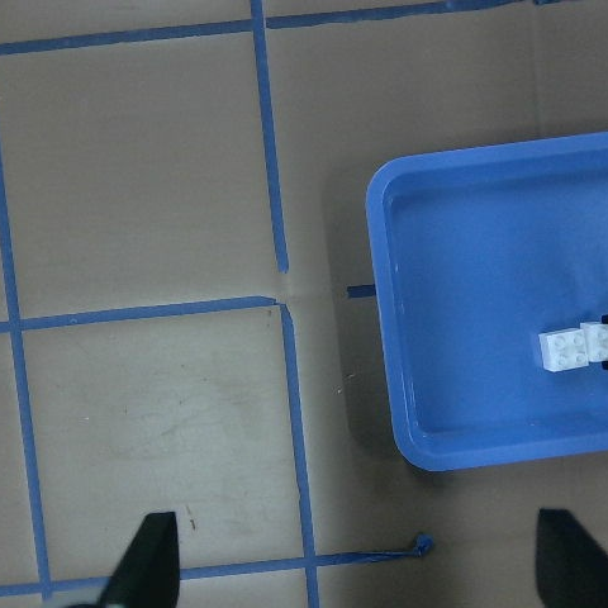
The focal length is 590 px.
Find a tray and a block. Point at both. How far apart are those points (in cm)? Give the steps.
Tray: at (507, 243), depth ≈ 52.2 cm
Block: at (563, 347), depth ≈ 50.5 cm
Offset across the image ≈ 10.0 cm
Depth offset = 52.2 - 50.5 = 1.7 cm
Distance = √(offset across the image² + depth offset²) = √(10.0² + 1.7²) = 10.1 cm
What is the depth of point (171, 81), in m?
0.515
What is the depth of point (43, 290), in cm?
52.1
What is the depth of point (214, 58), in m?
0.515
